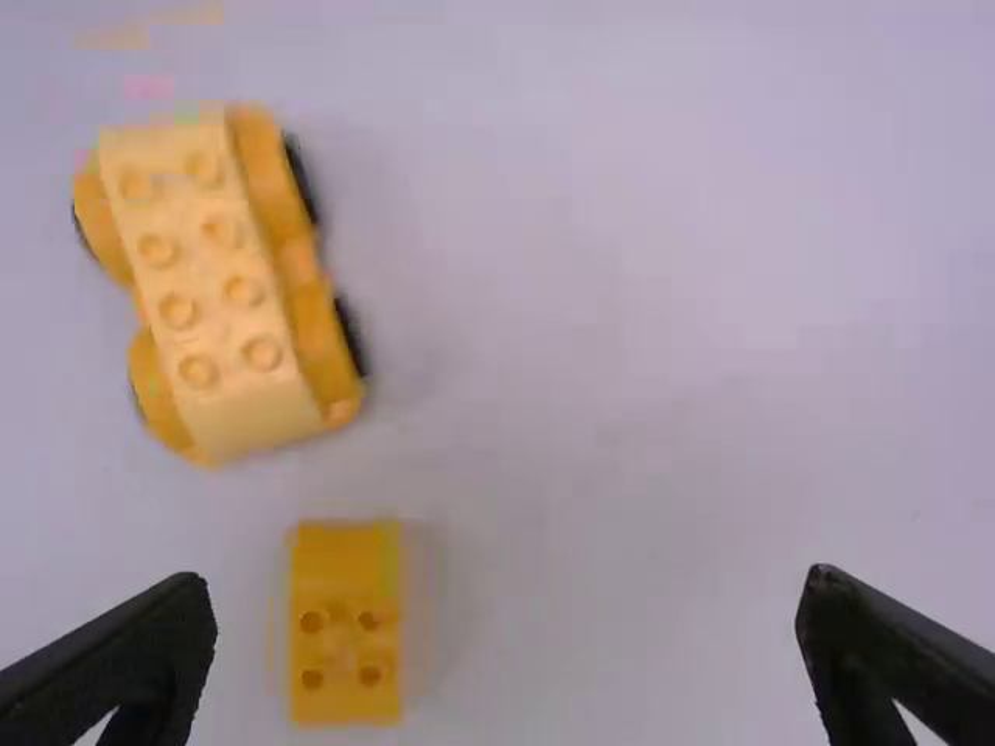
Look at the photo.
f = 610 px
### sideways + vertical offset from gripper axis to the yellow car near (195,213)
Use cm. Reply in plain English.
Jog 7.6 cm left and 4.4 cm up.

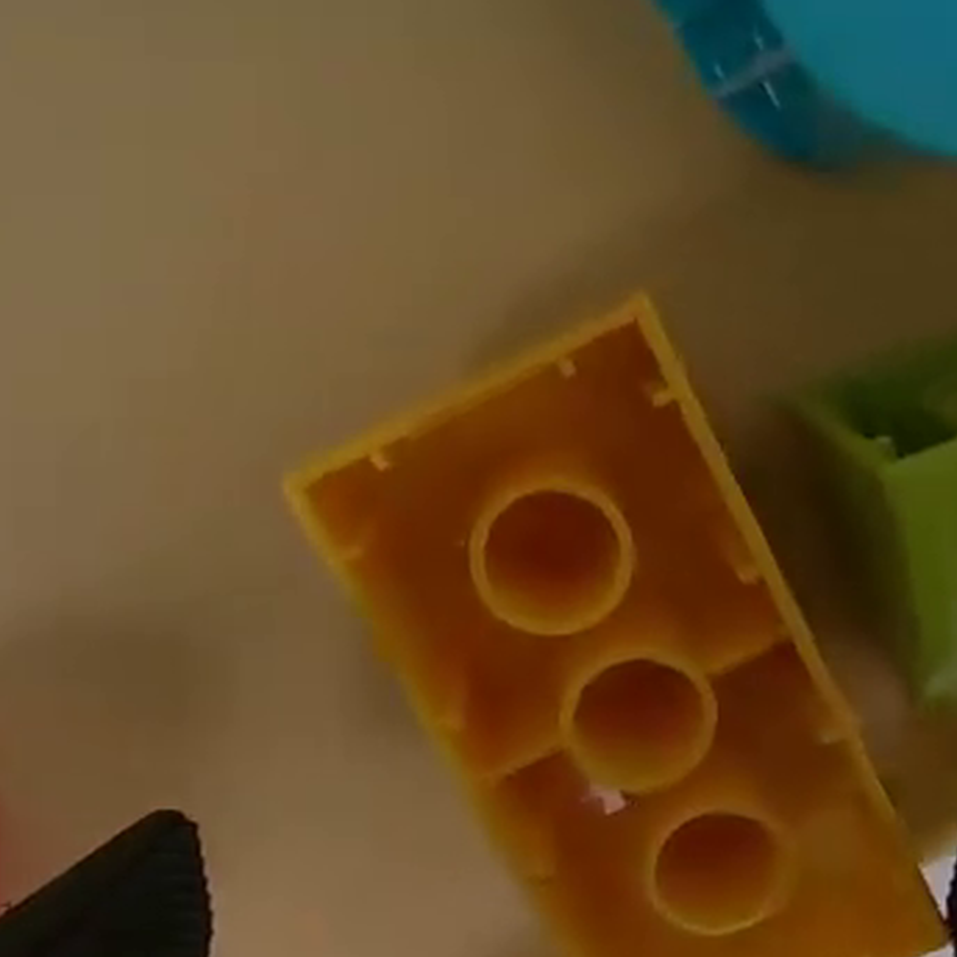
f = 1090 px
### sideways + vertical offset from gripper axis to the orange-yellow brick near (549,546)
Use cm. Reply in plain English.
Jog 0.2 cm left and 2.6 cm up.

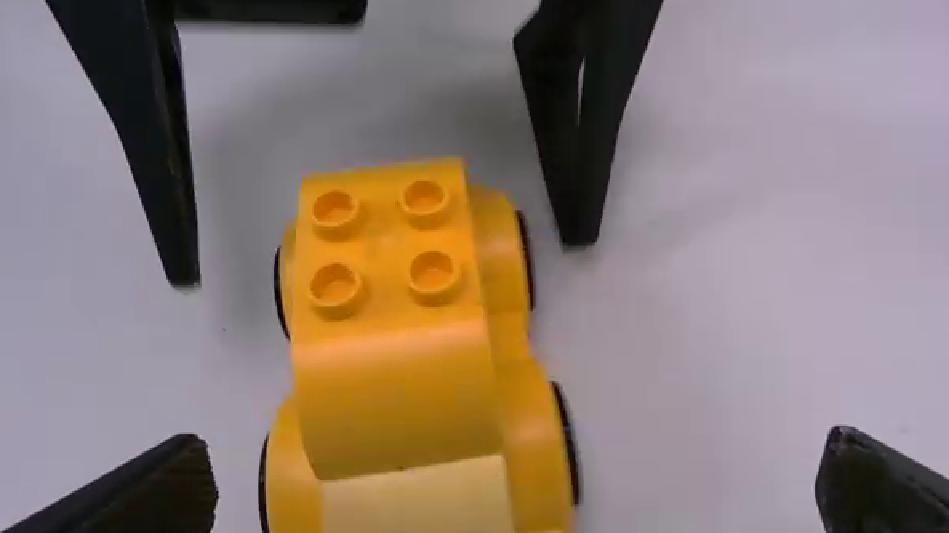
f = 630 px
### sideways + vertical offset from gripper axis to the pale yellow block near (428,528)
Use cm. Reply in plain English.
Jog 1.5 cm left and 2.2 cm down.

